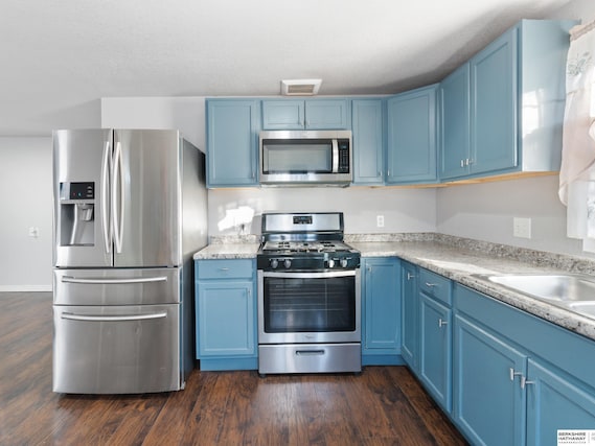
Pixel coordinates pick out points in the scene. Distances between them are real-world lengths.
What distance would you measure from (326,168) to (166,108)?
163cm

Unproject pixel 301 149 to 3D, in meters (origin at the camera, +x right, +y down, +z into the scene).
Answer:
(0.03, -0.59, 2.70)

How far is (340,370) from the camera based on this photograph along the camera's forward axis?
8.17ft

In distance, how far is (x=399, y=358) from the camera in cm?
266

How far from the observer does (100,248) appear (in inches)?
84.1

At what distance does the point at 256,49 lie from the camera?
2.20 metres

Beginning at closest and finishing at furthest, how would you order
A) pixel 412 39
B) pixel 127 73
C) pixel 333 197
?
1. pixel 412 39
2. pixel 127 73
3. pixel 333 197

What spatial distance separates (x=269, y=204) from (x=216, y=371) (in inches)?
58.4

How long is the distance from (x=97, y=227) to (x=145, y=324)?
0.71 meters

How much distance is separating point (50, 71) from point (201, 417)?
2724mm

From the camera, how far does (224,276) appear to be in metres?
2.50

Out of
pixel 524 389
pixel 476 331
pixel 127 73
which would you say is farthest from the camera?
pixel 127 73

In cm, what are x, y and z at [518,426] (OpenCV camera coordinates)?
(83, 77, 130)

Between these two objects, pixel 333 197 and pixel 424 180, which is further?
pixel 333 197

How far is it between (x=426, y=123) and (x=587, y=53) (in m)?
1.13

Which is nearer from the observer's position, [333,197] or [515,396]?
[515,396]

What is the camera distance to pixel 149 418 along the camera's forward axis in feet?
6.51

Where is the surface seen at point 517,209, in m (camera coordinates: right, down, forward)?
(1.40, -0.09, 2.20)

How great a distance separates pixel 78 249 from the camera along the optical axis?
84.1 inches

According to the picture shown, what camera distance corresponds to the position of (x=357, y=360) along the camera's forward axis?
2.50m

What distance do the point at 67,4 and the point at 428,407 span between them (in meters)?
3.05

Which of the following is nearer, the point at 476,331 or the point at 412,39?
the point at 476,331

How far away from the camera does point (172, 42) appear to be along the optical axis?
2074 millimetres
